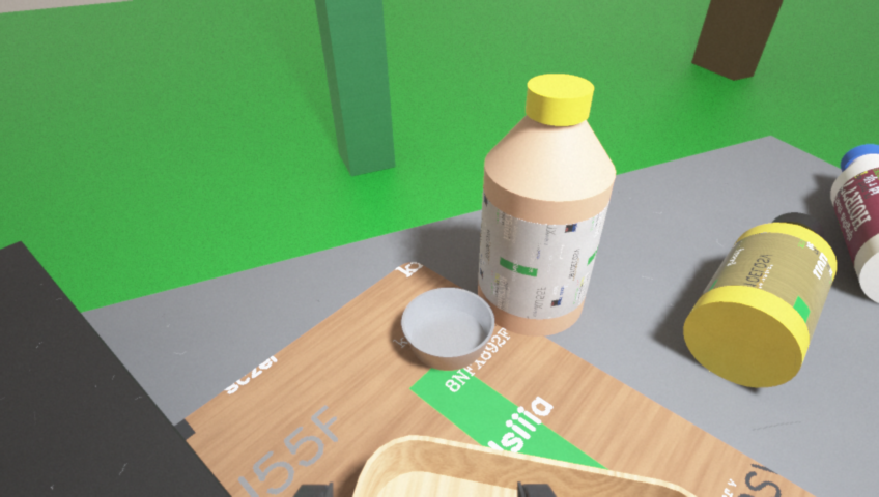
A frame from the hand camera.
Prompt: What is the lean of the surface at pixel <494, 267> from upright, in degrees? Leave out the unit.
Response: 0

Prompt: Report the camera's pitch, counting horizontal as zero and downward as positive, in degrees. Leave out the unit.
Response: 39

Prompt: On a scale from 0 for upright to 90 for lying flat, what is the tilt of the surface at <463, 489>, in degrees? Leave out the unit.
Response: 90

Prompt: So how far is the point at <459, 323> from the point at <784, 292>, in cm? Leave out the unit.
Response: 16.8

